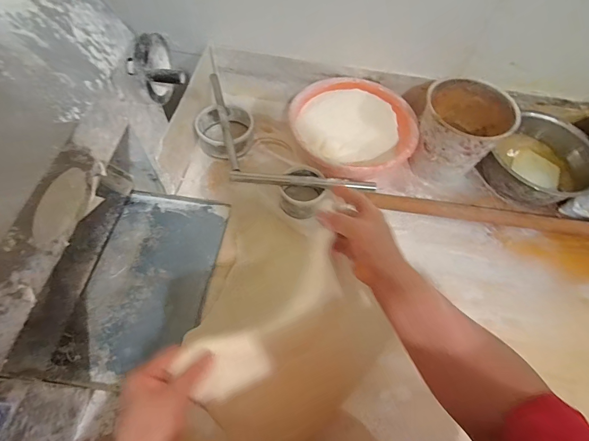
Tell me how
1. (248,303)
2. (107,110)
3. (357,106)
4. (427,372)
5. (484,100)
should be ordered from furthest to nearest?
1. (357,106)
2. (484,100)
3. (248,303)
4. (107,110)
5. (427,372)

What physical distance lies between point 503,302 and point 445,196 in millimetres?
246

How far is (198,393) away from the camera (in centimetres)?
34.3

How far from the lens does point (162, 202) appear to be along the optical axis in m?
0.69

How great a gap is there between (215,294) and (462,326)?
1.324 feet

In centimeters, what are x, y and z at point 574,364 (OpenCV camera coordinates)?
(49.2, 25.4, 57.6)

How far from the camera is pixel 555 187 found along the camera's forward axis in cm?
68.1

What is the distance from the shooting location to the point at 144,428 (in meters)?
0.29

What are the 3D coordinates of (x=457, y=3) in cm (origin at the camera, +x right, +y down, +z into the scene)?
(30.5, -40.6, 61.3)

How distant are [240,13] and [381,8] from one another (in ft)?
1.06

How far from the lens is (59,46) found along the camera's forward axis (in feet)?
1.26

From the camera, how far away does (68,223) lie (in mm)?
406

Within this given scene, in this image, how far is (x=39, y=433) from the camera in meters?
0.41

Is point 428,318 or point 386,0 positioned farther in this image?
point 386,0

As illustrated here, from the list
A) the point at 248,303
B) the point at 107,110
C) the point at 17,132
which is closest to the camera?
the point at 17,132

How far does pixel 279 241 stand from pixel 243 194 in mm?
134

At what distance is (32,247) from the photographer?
1.162ft

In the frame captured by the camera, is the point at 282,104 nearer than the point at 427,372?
No

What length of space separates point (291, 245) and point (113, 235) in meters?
0.35

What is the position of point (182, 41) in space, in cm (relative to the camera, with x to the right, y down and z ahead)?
(-27.0, -43.4, 79.2)

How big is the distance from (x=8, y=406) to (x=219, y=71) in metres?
0.76

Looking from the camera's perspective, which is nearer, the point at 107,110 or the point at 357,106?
the point at 107,110

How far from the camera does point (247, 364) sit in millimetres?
359
